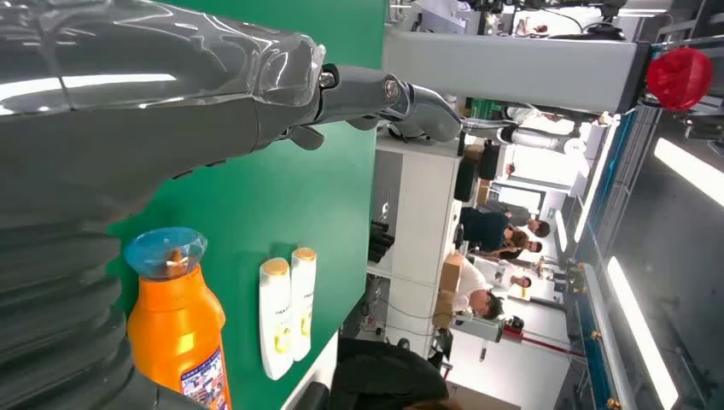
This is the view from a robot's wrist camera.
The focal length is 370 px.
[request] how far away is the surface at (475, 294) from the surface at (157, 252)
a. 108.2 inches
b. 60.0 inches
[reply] a
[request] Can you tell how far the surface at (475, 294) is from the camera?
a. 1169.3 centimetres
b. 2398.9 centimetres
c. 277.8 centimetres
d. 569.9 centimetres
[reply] c
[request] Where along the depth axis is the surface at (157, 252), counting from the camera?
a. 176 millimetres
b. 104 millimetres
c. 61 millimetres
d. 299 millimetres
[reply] d
